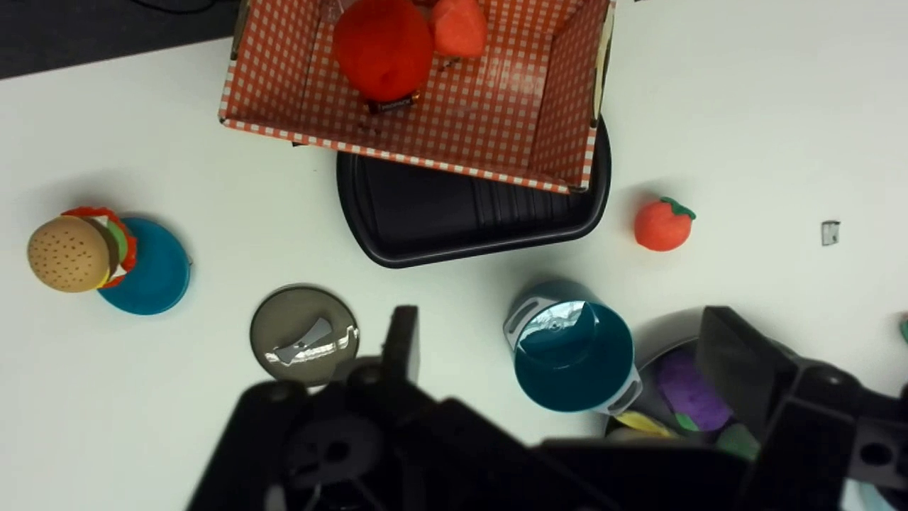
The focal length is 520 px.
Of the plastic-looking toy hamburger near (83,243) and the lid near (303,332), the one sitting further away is the lid.
